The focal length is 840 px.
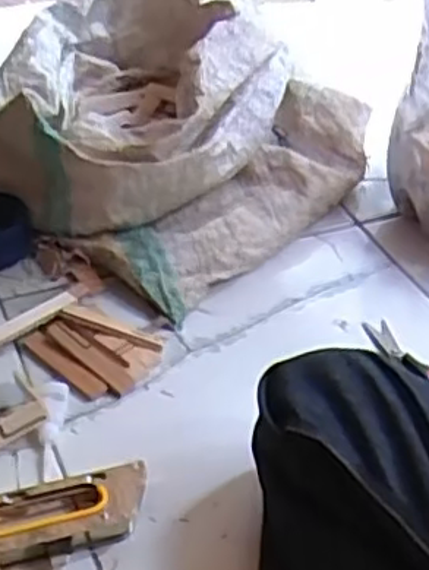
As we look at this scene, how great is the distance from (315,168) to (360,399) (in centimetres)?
41.7

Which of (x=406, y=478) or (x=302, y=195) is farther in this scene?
(x=302, y=195)

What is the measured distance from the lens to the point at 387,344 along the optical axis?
0.79 meters

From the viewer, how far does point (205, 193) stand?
0.88 m

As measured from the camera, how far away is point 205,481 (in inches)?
25.33

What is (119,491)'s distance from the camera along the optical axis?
2.027ft

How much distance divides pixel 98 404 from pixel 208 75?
0.33 m

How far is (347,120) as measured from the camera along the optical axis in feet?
3.29

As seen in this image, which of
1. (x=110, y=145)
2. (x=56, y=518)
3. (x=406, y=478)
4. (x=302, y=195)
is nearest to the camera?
(x=406, y=478)

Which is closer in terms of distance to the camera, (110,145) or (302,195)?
(110,145)

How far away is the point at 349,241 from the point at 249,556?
0.44 metres

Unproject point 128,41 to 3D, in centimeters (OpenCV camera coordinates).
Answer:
(-11.1, -30.5, 111.2)

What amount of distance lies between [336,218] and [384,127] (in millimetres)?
926

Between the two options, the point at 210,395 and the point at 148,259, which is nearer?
the point at 210,395

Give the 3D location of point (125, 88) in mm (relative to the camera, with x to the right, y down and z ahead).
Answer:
(-113, -242, 1084)

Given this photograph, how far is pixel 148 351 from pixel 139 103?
1.408 feet

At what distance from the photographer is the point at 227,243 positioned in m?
0.85

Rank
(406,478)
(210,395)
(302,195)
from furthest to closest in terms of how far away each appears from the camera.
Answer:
(302,195) > (210,395) > (406,478)

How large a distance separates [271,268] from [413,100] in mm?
228

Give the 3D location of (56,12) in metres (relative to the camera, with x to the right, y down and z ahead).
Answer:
(-0.196, -0.332, 1.077)

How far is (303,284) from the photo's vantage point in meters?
0.86

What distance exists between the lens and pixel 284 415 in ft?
1.78

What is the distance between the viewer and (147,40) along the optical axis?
1.10 meters
